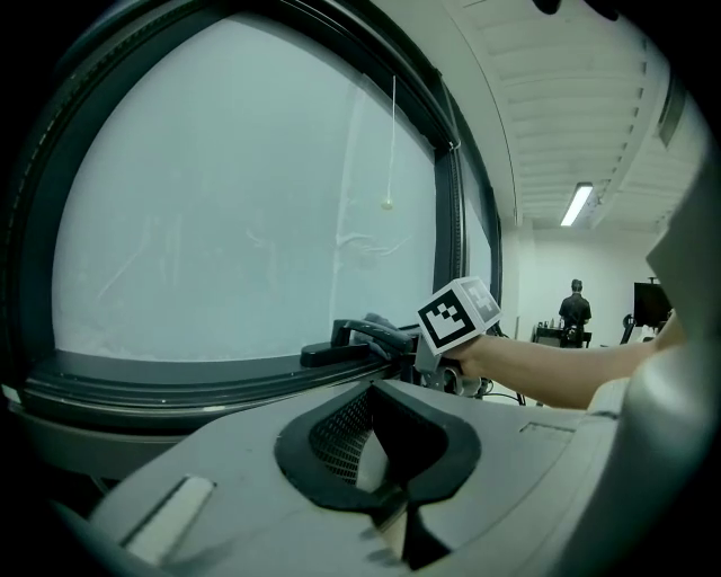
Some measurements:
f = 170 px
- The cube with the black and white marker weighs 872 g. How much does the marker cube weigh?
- The marker cube weighs 872 g.
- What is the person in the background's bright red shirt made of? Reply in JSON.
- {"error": "the shirt is dark, not bright red", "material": null}
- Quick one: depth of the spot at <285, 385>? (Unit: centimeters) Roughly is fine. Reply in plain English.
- In camera coordinates, the spot at <285, 385> has a depth of 16 centimetres.
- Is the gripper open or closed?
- It looks open.
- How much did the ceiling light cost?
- Can't tell from the photo.
